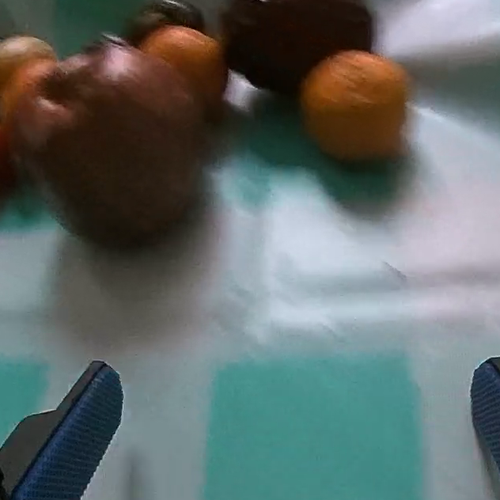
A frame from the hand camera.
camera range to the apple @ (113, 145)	0.135 m
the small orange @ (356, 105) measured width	0.037 m
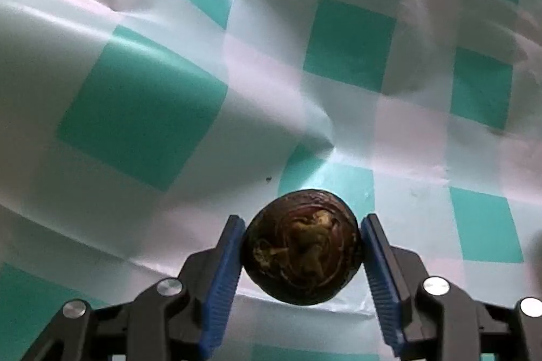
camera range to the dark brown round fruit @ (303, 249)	0.104 m
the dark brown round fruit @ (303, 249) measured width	0.043 m
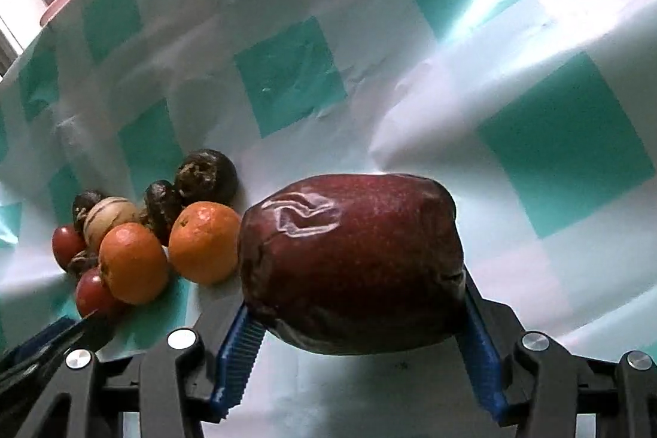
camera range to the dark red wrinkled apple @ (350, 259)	0.083 m
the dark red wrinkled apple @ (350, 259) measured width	0.059 m
